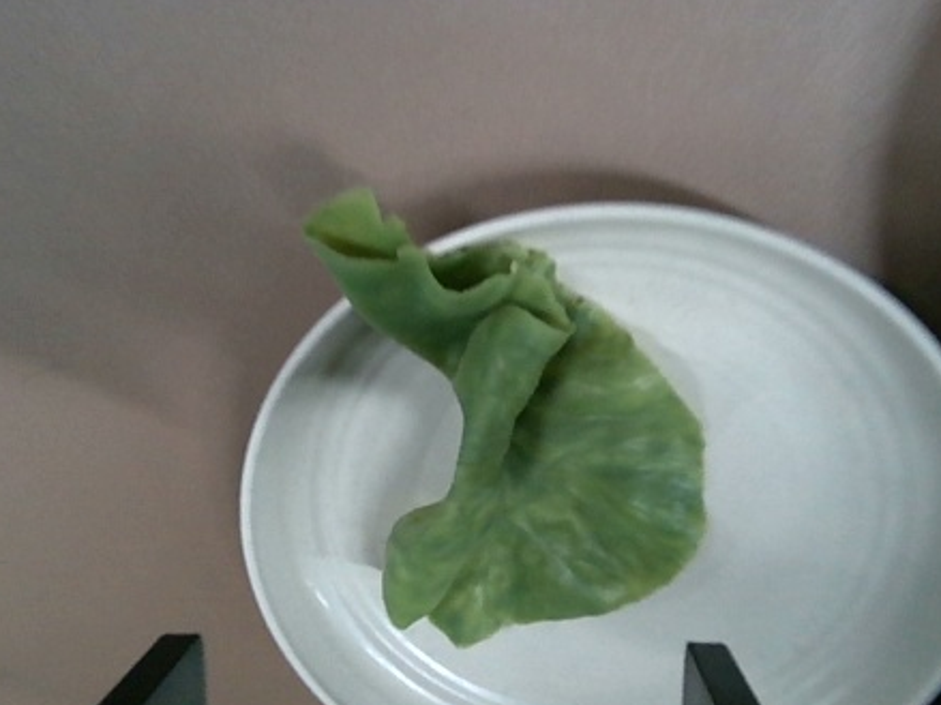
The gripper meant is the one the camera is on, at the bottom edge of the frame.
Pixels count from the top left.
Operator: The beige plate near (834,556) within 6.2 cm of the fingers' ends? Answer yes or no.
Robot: no
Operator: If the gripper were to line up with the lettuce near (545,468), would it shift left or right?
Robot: right
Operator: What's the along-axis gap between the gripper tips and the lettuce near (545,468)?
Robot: about 0.061 m
